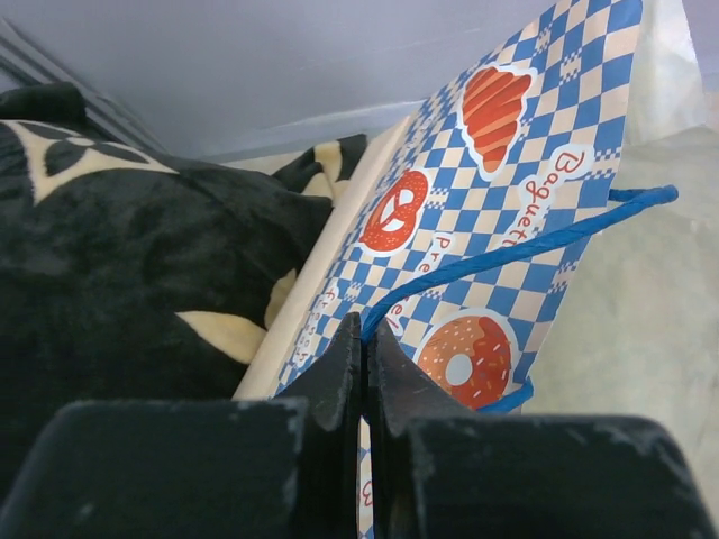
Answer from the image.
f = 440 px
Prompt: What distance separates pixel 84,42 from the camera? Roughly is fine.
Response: 46 centimeters, roughly.

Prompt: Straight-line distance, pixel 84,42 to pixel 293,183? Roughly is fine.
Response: Just about 26 centimeters.

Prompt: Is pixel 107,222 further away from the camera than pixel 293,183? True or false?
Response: false

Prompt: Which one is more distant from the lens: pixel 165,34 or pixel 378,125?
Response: Pixel 378,125 is the more distant one.

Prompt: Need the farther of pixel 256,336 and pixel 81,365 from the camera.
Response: Pixel 256,336 is more distant.

